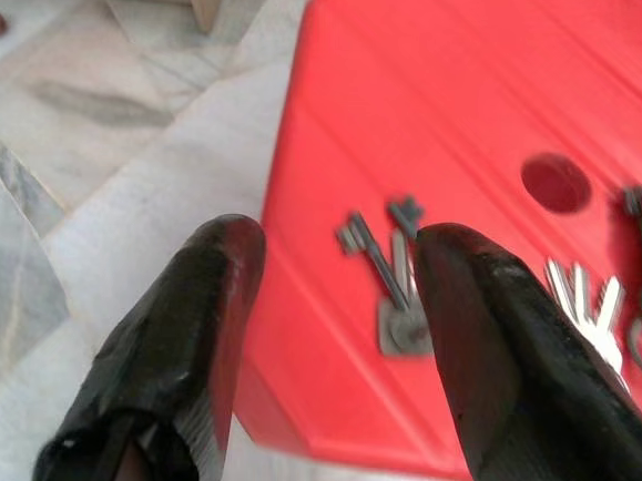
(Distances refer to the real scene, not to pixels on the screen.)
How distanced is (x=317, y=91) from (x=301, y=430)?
0.152m

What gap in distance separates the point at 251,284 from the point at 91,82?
0.818m

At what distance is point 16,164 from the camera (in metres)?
0.695

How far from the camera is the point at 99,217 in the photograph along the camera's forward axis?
0.668m

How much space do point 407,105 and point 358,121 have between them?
0.025m

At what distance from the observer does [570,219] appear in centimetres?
19.4

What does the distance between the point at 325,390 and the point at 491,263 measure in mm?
114

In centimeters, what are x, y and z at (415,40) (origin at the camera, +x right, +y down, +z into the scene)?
(4.8, -10.3, 22.7)

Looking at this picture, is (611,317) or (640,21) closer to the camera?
(611,317)

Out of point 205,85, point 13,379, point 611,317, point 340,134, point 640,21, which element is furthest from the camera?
point 205,85

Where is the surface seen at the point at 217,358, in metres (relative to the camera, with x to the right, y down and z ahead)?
(-0.014, 0.016, 0.061)

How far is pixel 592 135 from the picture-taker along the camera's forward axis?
0.209 meters

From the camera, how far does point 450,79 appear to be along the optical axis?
219 mm

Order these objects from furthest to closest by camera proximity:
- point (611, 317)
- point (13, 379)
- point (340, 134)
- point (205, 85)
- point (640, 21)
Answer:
point (205, 85) > point (13, 379) > point (640, 21) > point (340, 134) > point (611, 317)

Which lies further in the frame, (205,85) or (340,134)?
(205,85)

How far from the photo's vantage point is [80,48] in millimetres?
777

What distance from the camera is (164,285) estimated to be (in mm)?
66

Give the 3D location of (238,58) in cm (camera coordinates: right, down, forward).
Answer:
(-14.5, -31.9, 76.7)

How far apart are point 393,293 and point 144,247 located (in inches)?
21.96

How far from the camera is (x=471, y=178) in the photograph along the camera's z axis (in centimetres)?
20.0

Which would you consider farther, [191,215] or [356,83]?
[191,215]

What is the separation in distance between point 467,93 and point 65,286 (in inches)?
24.58

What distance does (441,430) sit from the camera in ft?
0.544
